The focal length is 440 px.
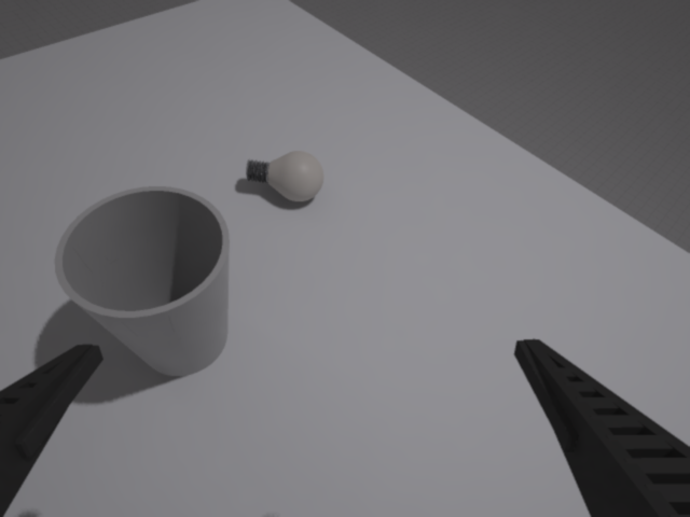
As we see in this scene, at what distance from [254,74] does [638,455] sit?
17.76 inches

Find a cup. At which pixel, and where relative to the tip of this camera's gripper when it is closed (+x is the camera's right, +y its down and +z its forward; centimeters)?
(152, 270), offset (-10.2, -1.5, 15.0)

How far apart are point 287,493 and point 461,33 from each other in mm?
2035

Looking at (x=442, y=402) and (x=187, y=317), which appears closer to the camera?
(x=187, y=317)

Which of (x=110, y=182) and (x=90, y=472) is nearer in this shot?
(x=90, y=472)

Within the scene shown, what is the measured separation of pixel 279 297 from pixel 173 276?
2.73 inches

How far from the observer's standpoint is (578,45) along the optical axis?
1.92 m

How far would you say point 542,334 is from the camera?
0.993 ft

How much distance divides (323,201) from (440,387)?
16.6 cm

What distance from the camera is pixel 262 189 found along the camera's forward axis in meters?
0.35

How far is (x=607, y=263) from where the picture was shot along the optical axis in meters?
0.35

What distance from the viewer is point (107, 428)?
24.1cm

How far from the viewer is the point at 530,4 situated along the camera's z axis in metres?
2.11

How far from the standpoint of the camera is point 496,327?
302 millimetres

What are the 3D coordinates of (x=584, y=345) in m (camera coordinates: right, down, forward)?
(0.163, 0.059, 0.301)

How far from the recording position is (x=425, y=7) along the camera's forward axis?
1987 mm

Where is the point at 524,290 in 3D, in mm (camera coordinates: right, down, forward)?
(131, 23, 323)

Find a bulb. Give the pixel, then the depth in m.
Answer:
[289, 175], 0.322 m
